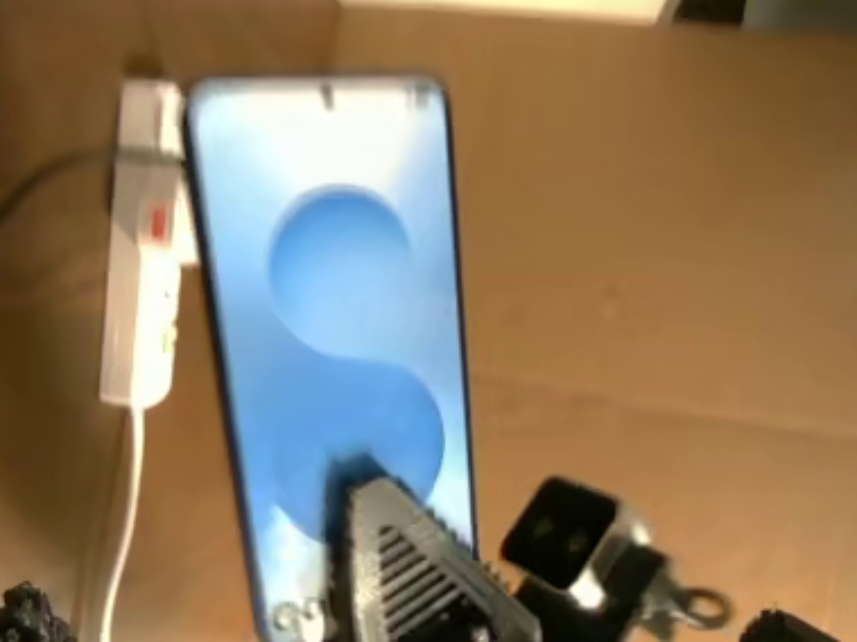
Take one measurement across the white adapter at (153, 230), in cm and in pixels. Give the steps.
Actual size: about 20.9 cm
Edges: (142, 408), (163, 81)
Apparent size = sqrt((163 - 142)^2 + (408 - 81)^2) = 328 px
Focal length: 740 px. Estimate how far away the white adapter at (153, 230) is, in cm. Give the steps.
Depth = focal length * actual size / apparent size = 740 * 20.9 / 328 = 47.2 cm
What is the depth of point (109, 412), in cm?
49.8
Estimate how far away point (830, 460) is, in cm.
77.8
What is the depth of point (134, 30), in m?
0.455
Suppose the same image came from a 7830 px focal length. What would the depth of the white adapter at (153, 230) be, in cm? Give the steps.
Depth = focal length * actual size / apparent size = 7830 * 20.9 / 328 = 498.9 cm
